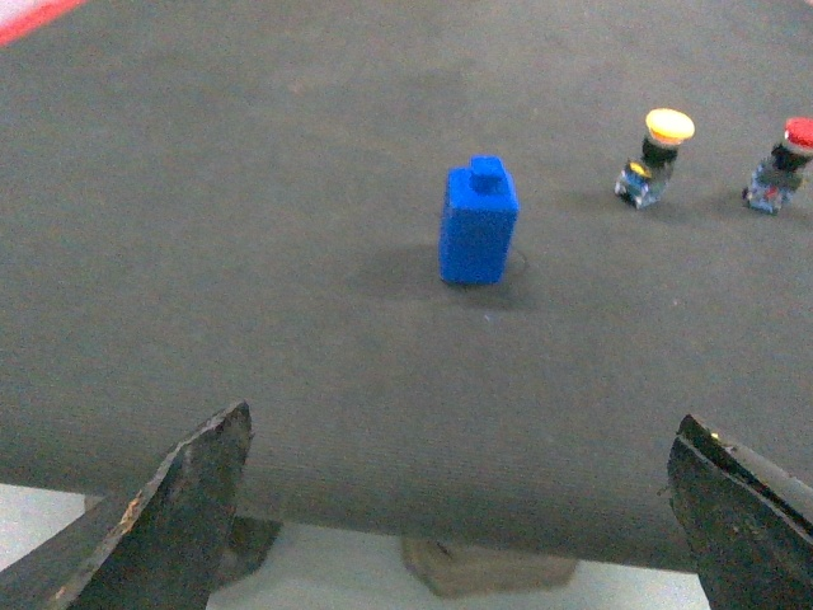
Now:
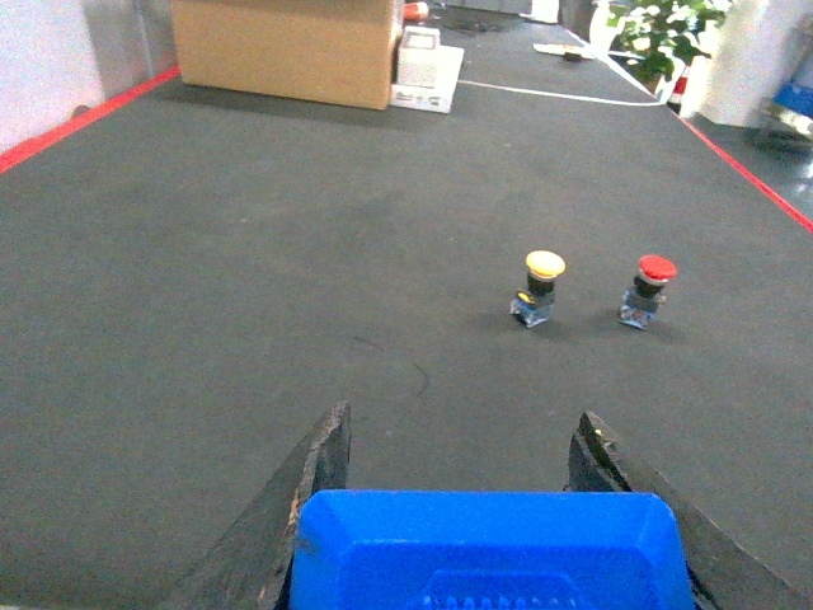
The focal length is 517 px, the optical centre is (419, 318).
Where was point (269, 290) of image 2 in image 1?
[331, 161]
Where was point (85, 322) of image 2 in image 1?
[125, 191]
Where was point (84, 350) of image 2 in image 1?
[126, 220]
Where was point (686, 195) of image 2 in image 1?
[807, 68]
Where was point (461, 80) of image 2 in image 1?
out of view
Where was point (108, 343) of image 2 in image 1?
[153, 214]
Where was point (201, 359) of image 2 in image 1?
[259, 232]
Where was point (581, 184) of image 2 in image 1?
[679, 57]
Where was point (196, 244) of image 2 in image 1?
[242, 112]
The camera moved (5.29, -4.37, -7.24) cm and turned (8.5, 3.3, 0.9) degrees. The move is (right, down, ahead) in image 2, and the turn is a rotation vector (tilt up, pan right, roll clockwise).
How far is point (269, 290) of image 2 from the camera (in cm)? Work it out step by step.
Same point in image 1: (331, 161)
Lens distortion: small
Corrected for the turn = (331, 161) rotated by (-8.5, -3.3, -0.9) degrees = (302, 242)
Disparity in y = 242 - 290 = -48 px
Pixels from centre = 242 - 318 = -76 px
Depth = (focal length × move down - pixels from centre × move ahead) / disparity = (517 × (-4.37) - (-76) × (-7.24)) / (-48) = (-2259.29 - 550.24) / (-48) = -2809.53 / (-48) = 58.5 cm
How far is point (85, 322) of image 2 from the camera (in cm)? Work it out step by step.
Same point in image 1: (125, 191)
Lens distortion: small
Corrected for the turn = (125, 191) rotated by (-8.5, -3.3, -0.9) degrees = (91, 272)
Disparity in y = 272 - 322 = -50 px
Pixels from centre = 272 - 318 = -46 px
Depth = (focal length × move down - pixels from centre × move ahead) / disparity = (517 × (-4.37) - (-46) × (-7.24)) / (-50) = (-2259.29 - 333.04) / (-50) = -2592.33 / (-50) = 51.8 cm
